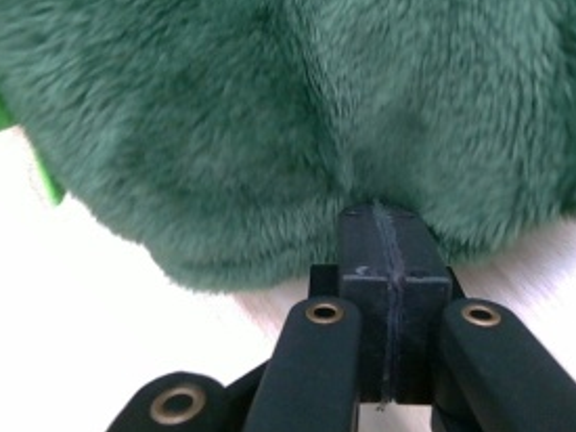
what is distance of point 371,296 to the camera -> 7.2 centimeters
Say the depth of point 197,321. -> 12.0 centimeters
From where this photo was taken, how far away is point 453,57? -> 6.6 centimeters
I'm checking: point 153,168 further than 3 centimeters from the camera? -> yes
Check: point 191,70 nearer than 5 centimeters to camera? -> no
